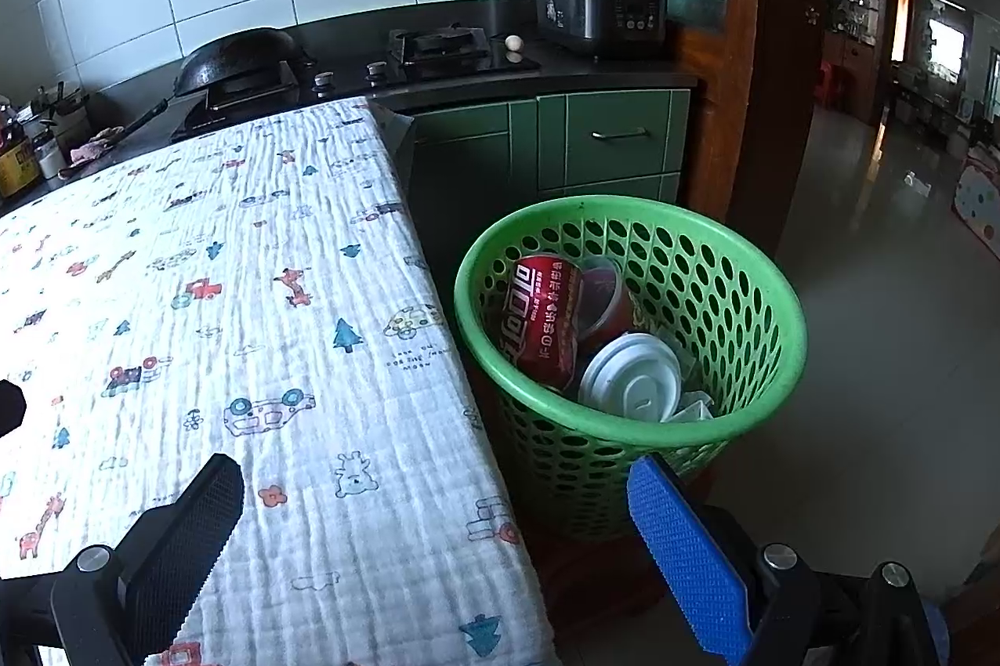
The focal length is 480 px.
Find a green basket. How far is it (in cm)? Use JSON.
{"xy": [771, 292], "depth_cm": 31.5}
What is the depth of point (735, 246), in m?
0.354
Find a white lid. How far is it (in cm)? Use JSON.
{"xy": [630, 378], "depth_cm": 33.6}
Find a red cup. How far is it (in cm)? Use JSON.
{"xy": [540, 323], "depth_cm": 35.4}
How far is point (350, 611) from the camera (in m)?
0.167
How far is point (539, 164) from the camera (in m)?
0.921
